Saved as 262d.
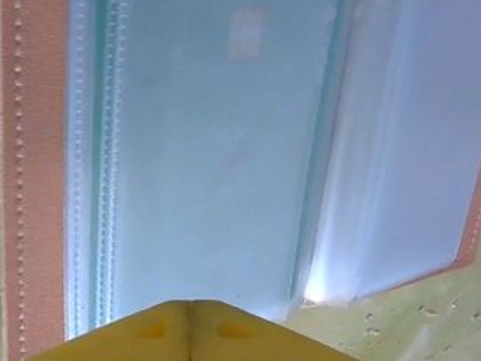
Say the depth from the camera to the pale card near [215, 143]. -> Around 13.0cm.
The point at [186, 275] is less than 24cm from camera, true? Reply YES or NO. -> YES
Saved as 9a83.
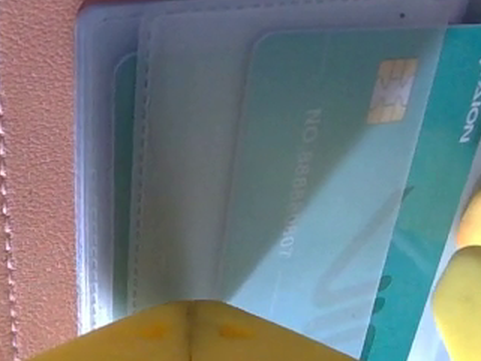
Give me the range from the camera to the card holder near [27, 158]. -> 7.6cm, roughly.
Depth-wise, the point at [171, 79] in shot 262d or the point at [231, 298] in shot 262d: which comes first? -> The point at [171, 79] in shot 262d is in front.
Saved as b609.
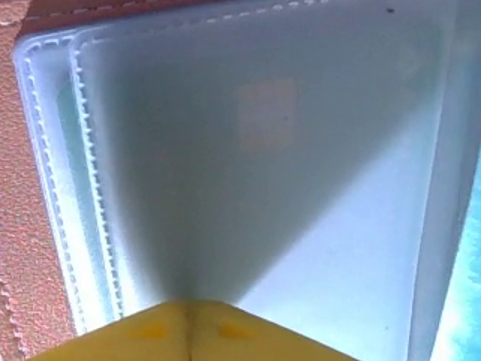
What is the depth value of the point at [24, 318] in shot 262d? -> Its depth is about 13.2cm.
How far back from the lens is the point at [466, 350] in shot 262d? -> Close to 26.2cm.
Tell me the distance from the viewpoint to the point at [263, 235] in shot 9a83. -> The depth is 9.7cm.
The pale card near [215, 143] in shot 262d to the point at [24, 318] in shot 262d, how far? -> Straight line: 5.8cm.
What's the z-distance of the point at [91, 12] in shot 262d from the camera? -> 10.5cm.
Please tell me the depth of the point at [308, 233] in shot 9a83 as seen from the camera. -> Close to 10.2cm.
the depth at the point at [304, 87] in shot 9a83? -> Its depth is about 8.7cm.
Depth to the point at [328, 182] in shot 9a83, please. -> Somewhere near 9.9cm.
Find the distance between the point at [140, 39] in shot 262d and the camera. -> Maybe 11.0cm.
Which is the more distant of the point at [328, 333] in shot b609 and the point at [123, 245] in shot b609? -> The farther one is the point at [328, 333] in shot b609.
